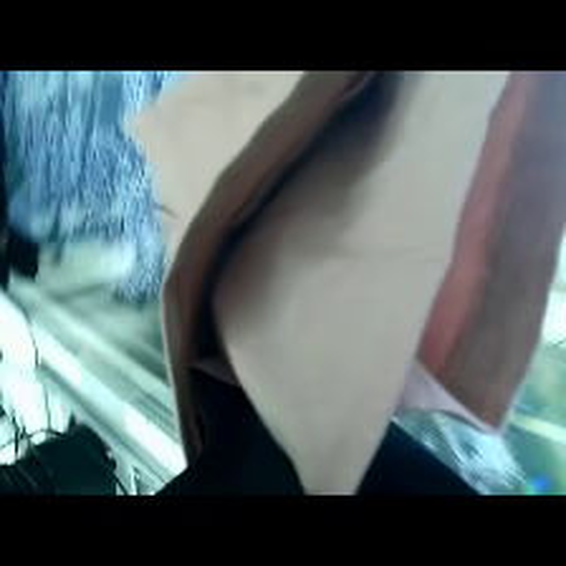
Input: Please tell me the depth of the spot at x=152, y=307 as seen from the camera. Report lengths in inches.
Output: From where the picture was taken, the spot at x=152, y=307 is about 21.3 inches away.
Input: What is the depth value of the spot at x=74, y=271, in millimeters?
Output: The spot at x=74, y=271 is at a depth of 623 millimeters.
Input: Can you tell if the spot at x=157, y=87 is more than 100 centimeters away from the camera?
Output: Nope
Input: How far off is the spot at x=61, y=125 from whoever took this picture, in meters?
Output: The z-distance from the camera to the spot at x=61, y=125 is 0.554 meters.
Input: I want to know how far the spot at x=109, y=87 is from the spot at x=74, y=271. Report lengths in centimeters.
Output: The spot at x=74, y=271 lies at a distance from the spot at x=109, y=87 of about 21.2 centimeters.
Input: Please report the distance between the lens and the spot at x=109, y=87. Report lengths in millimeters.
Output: The distance from the camera to the spot at x=109, y=87 is 484 millimeters.
